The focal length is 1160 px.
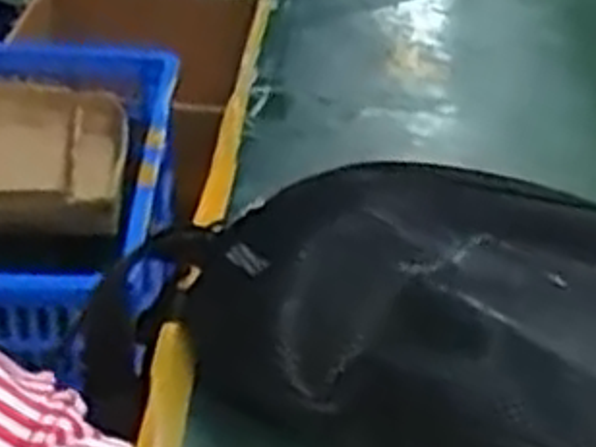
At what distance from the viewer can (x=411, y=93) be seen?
777 millimetres

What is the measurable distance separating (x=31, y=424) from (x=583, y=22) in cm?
58.6

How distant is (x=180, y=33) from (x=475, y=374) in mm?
1280

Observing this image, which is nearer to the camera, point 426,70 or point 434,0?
point 426,70

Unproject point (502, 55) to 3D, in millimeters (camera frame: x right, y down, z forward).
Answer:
(144, -119, 806)

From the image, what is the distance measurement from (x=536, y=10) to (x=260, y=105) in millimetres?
253

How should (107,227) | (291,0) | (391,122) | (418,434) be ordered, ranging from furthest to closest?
(107,227)
(291,0)
(391,122)
(418,434)

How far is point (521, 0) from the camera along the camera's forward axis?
88.4 cm

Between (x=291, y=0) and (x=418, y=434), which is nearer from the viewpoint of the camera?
(x=418, y=434)

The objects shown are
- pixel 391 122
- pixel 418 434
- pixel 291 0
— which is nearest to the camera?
pixel 418 434

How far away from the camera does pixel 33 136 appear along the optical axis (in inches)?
55.72

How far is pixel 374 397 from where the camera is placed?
0.510 metres

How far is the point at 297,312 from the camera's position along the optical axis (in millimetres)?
539

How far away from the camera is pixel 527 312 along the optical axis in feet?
1.717

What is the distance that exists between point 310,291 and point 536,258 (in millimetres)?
105

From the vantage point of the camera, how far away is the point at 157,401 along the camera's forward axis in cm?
55.2

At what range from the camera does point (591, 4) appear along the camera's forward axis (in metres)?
0.879

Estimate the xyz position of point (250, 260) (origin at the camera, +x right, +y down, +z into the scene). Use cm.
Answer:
(-2.2, 1.7, 56.5)

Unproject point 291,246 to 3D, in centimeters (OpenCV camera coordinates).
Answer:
(-0.3, 1.1, 55.2)

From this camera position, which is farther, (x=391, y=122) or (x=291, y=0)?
(x=291, y=0)

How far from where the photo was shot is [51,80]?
1423mm

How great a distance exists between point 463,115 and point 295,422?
28.7cm

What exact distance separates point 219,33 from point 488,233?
1179mm
